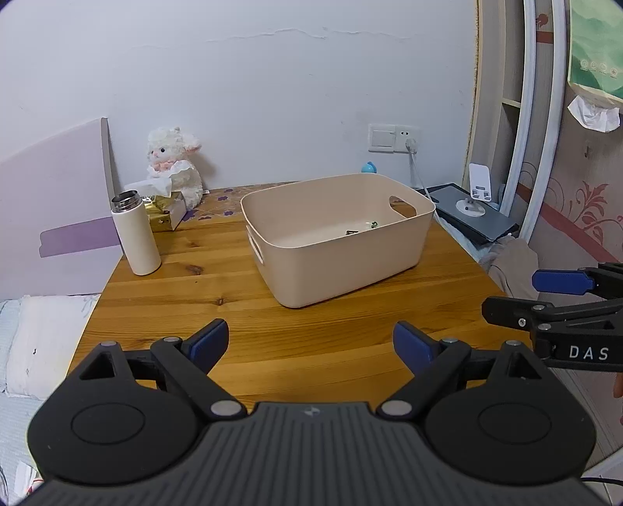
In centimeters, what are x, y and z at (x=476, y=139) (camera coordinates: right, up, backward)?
(57.6, 40.0, -85.6)

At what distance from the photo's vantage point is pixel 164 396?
5.9cm

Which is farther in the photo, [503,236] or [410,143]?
[410,143]

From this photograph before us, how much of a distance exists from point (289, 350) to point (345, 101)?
693 millimetres

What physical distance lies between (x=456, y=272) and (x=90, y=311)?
1.004 meters

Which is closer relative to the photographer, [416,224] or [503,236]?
[416,224]

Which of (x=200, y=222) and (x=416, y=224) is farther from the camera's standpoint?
(x=200, y=222)

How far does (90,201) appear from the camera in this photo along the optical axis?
65.2cm

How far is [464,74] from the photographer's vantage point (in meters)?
0.732

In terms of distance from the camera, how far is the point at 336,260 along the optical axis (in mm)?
383

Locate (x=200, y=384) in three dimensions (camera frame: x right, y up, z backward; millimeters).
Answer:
(-31, -36, -69)

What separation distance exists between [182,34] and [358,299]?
78.1 cm

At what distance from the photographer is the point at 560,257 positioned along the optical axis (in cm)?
57.7

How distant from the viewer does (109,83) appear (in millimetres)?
561

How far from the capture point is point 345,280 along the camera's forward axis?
418 mm

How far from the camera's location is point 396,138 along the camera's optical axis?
83.3 cm

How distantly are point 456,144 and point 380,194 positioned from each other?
0.541 metres
